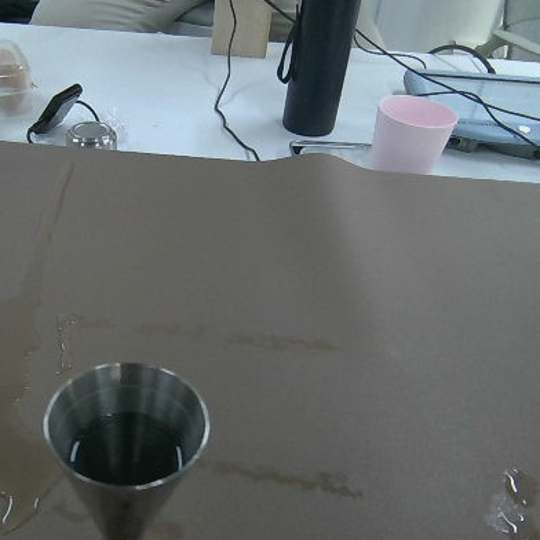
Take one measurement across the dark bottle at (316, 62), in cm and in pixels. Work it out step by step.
Physical size ≈ 6.9 cm
Endpoints: (291, 57), (345, 68)
Apparent size = √((345 − 291)² + (68 − 57)²) = 55 px
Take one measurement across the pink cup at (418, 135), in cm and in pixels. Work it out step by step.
Physical size ≈ 6.6 cm
Endpoints: (375, 129), (446, 140)
Apparent size = √((446 − 375)² + (140 − 129)²) = 72 px
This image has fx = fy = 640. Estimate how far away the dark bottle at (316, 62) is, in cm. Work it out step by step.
Distance from the camera = focal length × physical size ÷ apparent size = 640 × 6.9 ÷ 55 = 80.3 cm
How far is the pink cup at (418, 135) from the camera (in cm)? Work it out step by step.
Distance from the camera = focal length × physical size ÷ apparent size = 640 × 6.6 ÷ 72 = 58.7 cm
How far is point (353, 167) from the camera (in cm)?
55.9
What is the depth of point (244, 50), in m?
1.081
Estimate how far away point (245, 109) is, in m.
0.919
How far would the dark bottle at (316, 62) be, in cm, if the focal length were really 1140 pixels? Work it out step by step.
Distance from the camera = focal length × physical size ÷ apparent size = 1140 × 6.9 ÷ 55 = 143.0 cm
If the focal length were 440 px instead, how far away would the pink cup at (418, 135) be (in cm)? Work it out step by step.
Distance from the camera = focal length × physical size ÷ apparent size = 440 × 6.6 ÷ 72 = 40.3 cm
